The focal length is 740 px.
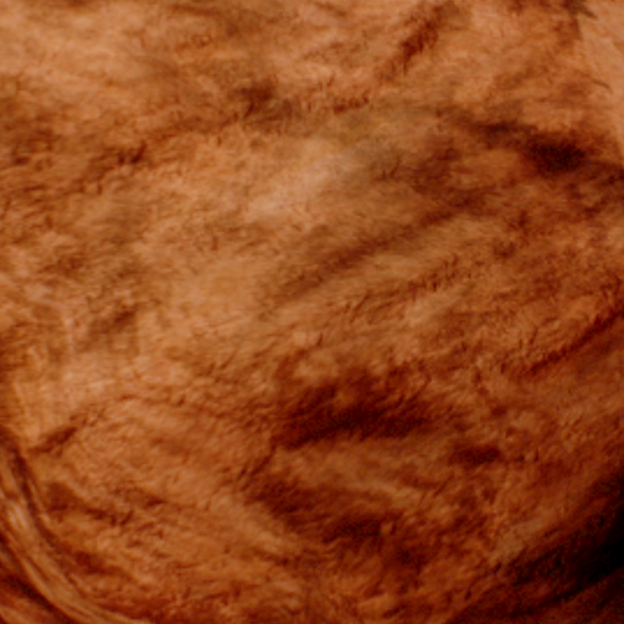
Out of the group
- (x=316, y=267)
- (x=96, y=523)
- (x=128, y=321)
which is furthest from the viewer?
(x=96, y=523)

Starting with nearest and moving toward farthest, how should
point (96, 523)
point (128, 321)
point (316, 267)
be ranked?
1. point (316, 267)
2. point (128, 321)
3. point (96, 523)

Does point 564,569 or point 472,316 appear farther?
point 564,569

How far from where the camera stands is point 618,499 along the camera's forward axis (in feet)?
22.0

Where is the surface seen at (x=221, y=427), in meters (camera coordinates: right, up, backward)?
(-0.65, -0.91, -6.39)

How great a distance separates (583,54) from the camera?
6.33m

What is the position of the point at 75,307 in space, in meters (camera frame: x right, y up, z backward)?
(-1.85, 0.07, -6.67)

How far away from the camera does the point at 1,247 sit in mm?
6635

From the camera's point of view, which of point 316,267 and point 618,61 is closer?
point 316,267

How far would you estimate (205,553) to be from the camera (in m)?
6.94

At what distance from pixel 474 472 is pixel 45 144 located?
439cm

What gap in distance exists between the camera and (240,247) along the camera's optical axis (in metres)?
6.19

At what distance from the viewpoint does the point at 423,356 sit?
6000mm

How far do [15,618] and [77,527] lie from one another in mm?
3138

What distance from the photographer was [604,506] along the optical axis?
6.69 meters

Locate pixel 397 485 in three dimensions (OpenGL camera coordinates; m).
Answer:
(0.78, -1.48, -6.54)

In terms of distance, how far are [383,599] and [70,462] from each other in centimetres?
290

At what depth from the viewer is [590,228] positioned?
245 inches

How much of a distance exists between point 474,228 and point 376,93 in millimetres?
1409

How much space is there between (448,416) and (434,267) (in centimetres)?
128

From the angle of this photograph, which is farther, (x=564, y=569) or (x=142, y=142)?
(x=564, y=569)

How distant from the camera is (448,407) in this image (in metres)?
6.19

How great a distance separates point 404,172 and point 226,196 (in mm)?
1505
